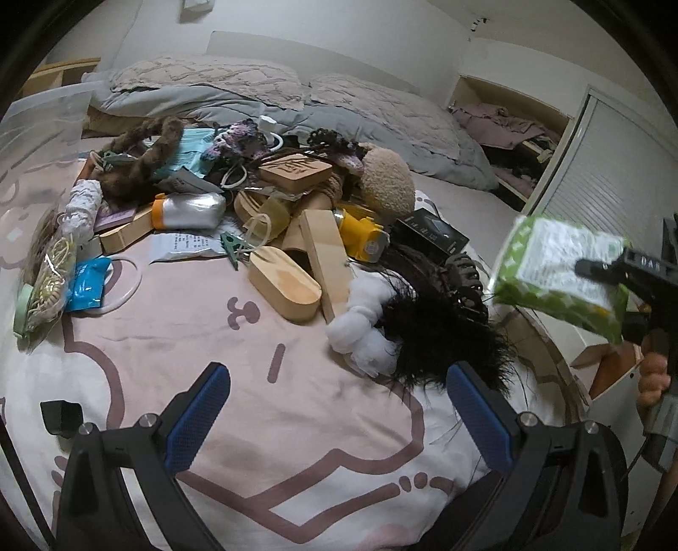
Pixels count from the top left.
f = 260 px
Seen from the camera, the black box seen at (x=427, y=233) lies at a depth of 34.9 cm.
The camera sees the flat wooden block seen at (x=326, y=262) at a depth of 23.8 cm.
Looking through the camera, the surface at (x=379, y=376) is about 20.3 cm away.
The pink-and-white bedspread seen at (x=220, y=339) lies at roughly 18.4 cm from the camera.
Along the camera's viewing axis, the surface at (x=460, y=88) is 113.7 cm out.
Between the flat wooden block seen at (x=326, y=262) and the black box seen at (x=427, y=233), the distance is 18.6 cm.
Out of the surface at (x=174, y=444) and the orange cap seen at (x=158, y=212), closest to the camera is the surface at (x=174, y=444).
